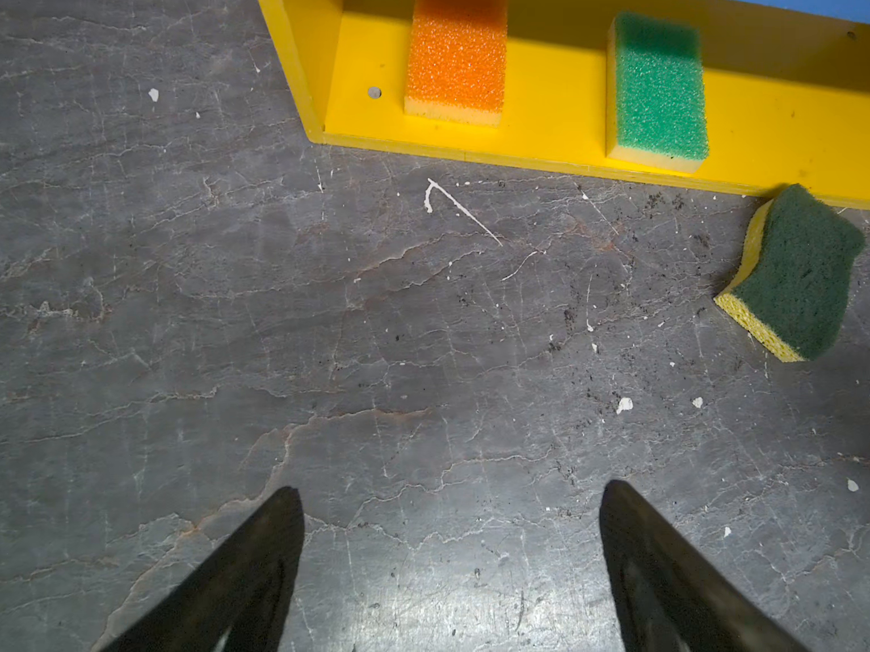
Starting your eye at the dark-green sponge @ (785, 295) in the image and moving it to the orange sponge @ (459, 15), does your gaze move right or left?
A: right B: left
B: left
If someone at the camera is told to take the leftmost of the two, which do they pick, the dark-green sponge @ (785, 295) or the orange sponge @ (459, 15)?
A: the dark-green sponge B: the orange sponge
B: the orange sponge
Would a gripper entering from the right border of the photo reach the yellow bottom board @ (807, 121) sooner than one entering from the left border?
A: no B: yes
B: yes
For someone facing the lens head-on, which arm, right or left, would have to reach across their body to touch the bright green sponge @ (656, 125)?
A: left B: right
B: right
